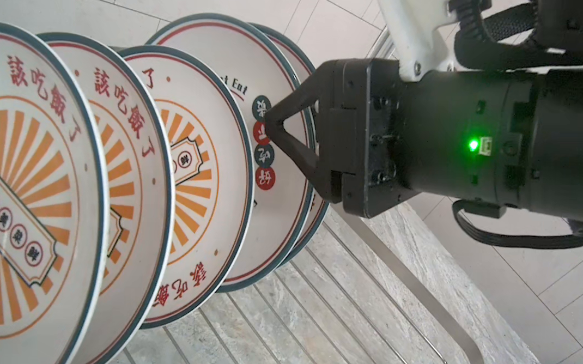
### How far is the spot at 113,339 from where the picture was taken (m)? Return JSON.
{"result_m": 0.191}

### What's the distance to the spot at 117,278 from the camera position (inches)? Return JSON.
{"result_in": 7.8}

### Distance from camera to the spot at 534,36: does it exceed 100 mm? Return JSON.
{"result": true}

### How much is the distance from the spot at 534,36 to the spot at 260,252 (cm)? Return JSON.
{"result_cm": 20.6}

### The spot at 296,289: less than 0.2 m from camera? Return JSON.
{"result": false}

